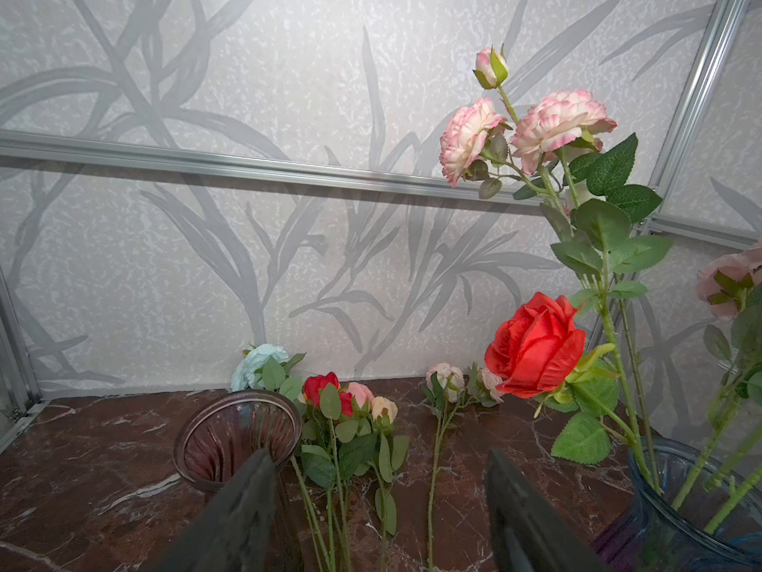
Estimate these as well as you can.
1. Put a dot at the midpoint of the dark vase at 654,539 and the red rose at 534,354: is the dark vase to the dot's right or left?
Right
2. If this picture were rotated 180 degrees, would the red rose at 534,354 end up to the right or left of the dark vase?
Right
